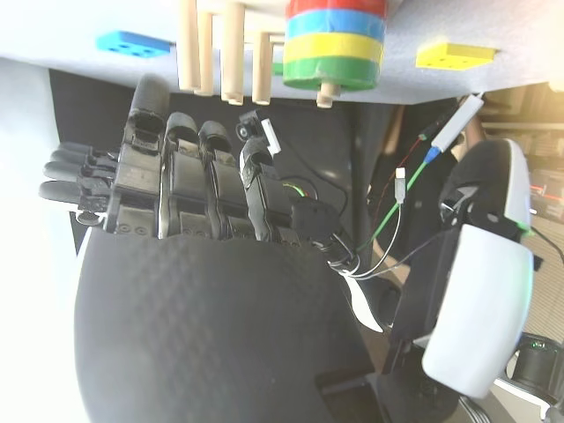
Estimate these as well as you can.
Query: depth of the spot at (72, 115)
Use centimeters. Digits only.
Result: 43.6
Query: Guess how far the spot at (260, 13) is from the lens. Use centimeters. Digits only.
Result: 13.5
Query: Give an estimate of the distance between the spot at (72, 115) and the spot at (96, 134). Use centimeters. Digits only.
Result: 4.6
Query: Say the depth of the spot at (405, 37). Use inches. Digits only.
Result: 8.1
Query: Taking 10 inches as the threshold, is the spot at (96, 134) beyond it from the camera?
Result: Yes.
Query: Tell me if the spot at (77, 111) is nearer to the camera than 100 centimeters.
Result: Yes.
